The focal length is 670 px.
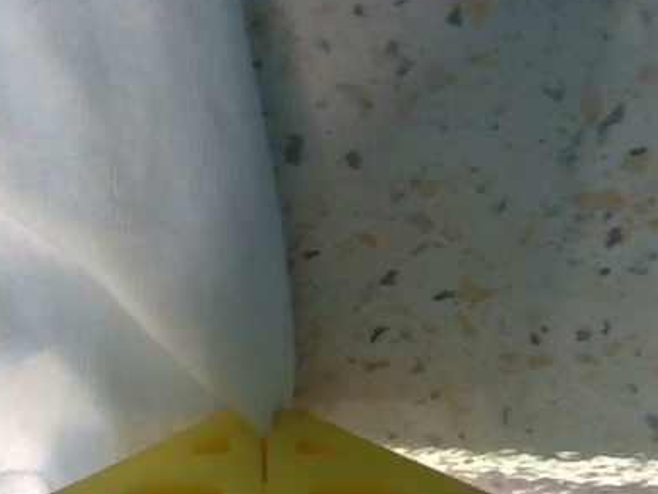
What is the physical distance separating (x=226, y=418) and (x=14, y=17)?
0.057 meters

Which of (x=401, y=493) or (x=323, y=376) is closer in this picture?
(x=401, y=493)

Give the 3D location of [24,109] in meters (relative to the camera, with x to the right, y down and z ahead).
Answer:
(-0.038, -0.017, 0.079)

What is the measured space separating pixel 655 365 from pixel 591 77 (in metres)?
0.037

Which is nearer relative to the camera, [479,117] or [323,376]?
[479,117]

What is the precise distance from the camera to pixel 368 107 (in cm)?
7.7

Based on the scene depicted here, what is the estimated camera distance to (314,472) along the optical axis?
2.93 inches

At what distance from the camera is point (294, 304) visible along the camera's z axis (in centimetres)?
9.2

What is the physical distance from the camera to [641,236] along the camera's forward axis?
3.06 inches

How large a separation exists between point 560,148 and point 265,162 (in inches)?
1.31

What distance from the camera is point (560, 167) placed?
0.249 feet

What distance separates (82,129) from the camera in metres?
0.078

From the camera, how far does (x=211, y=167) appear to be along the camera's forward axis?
0.078 m

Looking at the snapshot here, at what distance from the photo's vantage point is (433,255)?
8.4 centimetres

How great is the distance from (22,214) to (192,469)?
4.1 centimetres

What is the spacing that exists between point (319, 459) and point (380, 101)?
4.1 centimetres

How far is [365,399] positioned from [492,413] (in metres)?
0.017

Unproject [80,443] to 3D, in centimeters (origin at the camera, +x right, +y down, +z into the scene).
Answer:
(-3.8, 3.0, 10.1)

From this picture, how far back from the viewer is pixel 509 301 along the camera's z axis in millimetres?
85

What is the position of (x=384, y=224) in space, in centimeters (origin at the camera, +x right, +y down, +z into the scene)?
(0.7, -0.3, 8.3)

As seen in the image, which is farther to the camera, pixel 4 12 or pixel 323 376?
pixel 323 376
